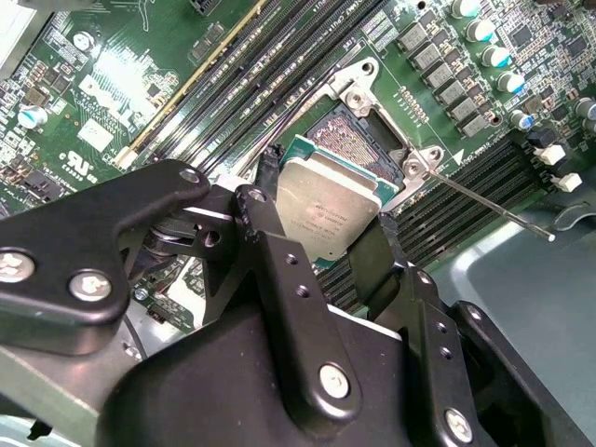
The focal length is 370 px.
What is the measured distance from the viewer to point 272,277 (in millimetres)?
80

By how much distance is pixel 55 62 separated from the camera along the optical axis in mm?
161

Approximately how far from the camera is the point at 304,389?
60 mm

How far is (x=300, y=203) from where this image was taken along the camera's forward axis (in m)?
0.144

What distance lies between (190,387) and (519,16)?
0.189 meters

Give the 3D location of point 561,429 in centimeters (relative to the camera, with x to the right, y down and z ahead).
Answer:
(6.1, 4.8, 8.4)

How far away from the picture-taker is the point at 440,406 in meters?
0.070

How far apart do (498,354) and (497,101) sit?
126mm

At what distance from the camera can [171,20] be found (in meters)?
0.154

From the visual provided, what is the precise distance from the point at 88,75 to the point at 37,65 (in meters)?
0.021

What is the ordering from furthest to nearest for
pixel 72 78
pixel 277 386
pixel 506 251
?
pixel 506 251 > pixel 72 78 > pixel 277 386

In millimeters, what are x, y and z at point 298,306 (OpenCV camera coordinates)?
(0, 17, 75)

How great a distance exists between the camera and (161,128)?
0.574 ft

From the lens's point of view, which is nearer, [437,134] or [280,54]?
[280,54]

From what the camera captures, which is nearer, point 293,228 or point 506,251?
point 293,228

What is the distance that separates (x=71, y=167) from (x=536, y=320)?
236 mm

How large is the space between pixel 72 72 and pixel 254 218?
127 millimetres

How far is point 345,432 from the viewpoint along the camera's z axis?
0.204ft

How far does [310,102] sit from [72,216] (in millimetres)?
124

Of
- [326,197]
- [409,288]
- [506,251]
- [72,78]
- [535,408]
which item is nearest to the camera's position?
[535,408]

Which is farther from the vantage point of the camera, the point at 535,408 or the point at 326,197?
the point at 326,197

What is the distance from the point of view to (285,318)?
0.233 ft

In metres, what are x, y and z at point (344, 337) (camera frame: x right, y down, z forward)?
(0.011, 0.026, 0.082)
